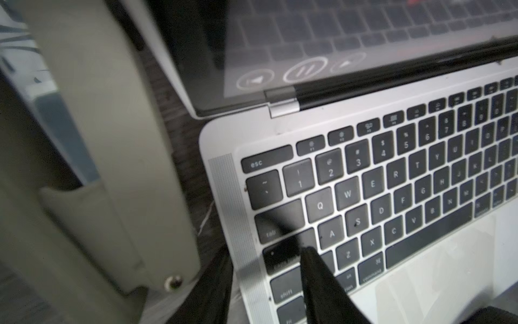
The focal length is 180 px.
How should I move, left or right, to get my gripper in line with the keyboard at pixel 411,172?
right
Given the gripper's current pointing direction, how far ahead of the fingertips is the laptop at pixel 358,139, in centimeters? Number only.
3.3
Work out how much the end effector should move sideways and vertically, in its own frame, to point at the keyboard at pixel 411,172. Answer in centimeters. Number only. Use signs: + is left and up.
(-9.7, 2.5)
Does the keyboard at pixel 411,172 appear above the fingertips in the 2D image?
yes
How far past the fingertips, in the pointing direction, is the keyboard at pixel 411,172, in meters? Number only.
0.040
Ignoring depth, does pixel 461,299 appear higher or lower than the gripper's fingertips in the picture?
lower
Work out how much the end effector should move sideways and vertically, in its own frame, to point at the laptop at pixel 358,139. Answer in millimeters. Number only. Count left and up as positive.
(-54, 49)
